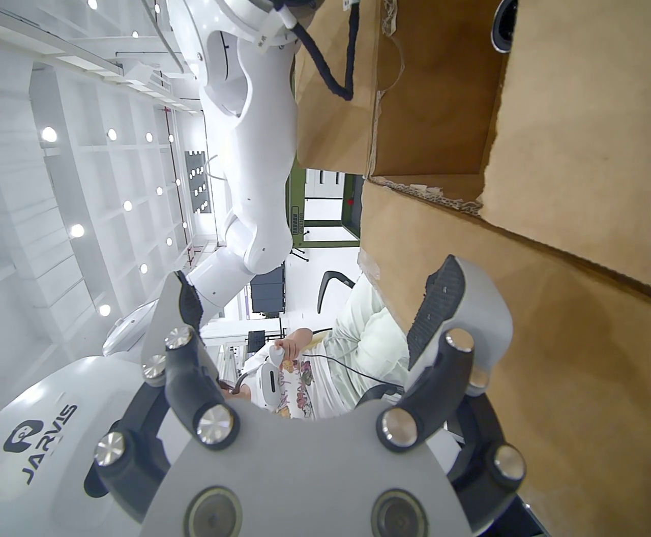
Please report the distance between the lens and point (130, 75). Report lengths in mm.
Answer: Around 4579 mm
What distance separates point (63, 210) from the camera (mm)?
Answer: Around 4068 mm
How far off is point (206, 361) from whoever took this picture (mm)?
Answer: Around 79 mm
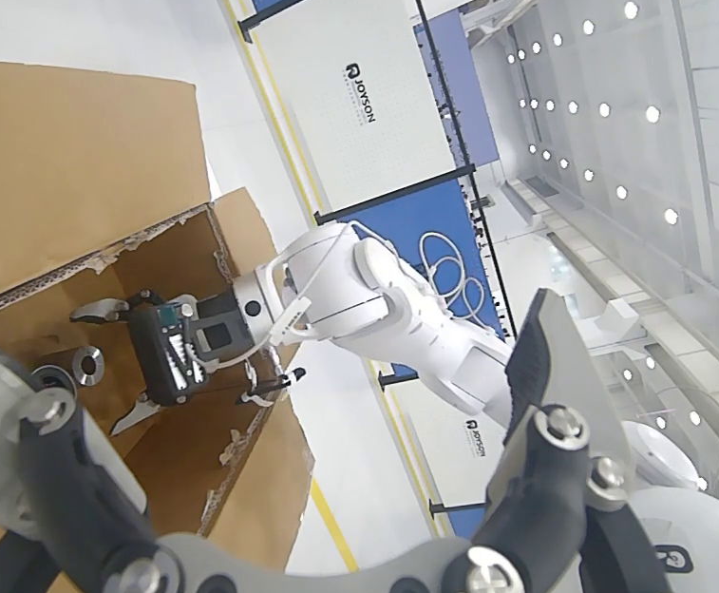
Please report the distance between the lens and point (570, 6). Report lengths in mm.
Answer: Around 6737 mm
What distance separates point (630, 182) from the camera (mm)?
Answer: Around 6923 mm
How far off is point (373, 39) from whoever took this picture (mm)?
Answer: Around 2731 mm
